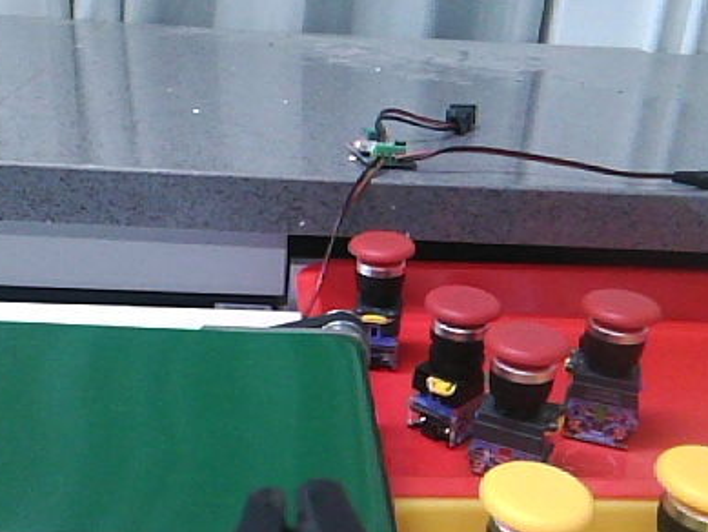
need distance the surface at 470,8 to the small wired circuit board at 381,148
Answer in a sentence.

The straight-line distance between the surface at 470,8 and the small wired circuit board at 381,148 is 24.9 inches.

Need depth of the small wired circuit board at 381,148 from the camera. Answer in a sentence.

Along the camera's viewing axis, the small wired circuit board at 381,148 is 23.2 inches out.

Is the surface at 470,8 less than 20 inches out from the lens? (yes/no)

no

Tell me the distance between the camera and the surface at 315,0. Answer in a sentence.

Along the camera's viewing axis, the surface at 315,0 is 43.4 inches out.

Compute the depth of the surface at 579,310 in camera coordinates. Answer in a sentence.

In this image, the depth of the surface at 579,310 is roughly 24.4 inches.

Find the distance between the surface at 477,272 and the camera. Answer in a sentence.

Along the camera's viewing axis, the surface at 477,272 is 23.9 inches out.

